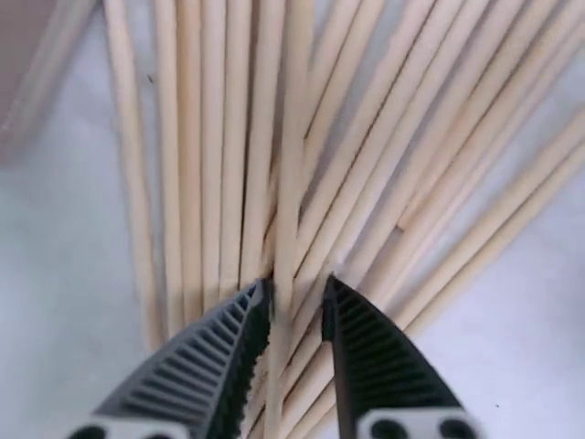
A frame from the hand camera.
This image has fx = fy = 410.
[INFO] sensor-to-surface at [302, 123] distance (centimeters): 10.7
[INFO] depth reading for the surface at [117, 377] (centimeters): 14.6
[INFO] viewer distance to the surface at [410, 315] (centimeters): 13.0
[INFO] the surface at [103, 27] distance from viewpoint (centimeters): 10.4
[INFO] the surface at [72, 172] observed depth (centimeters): 11.8
